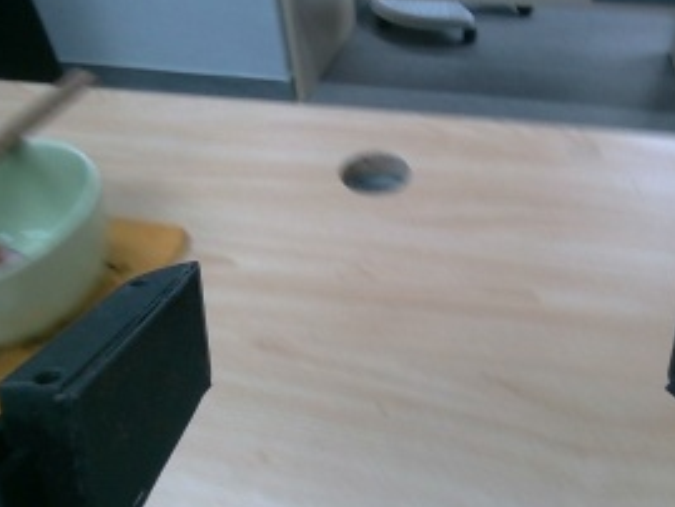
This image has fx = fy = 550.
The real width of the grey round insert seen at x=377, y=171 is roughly 0.05 meters.
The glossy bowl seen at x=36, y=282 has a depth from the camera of 0.24 meters.
